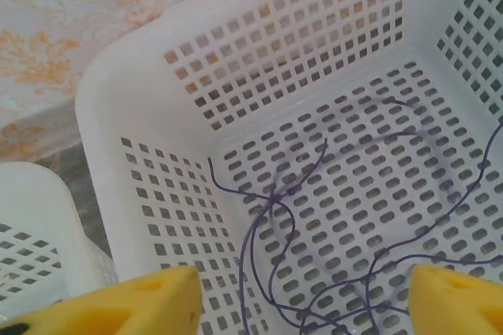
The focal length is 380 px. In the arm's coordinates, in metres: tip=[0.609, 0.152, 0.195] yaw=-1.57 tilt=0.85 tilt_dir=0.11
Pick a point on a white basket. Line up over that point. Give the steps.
White basket: pixel (427, 9)
Going straight down, the gripper lands at: (337, 290)
Offset right in the image: about 0.074 m
Offset up in the image: about 0.187 m
Image right, in the arm's axes = (cos(yaw), sin(yaw)) = (cos(-1.57), sin(-1.57)) = (0.001, -1.000)
Image up, in the arm's axes = (-sin(yaw), cos(yaw)) = (1.000, 0.001)
Move = offset right * image right + offset up * image up = 0.074 * (0.001, -1.000) + 0.187 * (1.000, 0.001) = (0.187, -0.074) m
Target = tip + move = (0.609, 0.152) + (0.187, -0.074) = (0.796, 0.078) m
Distance to move = sqrt(0.187^2 + (-0.074)^2) = 0.201 m
Lined up already (within 0.02 m)? 0.201 >= 0.02, so no
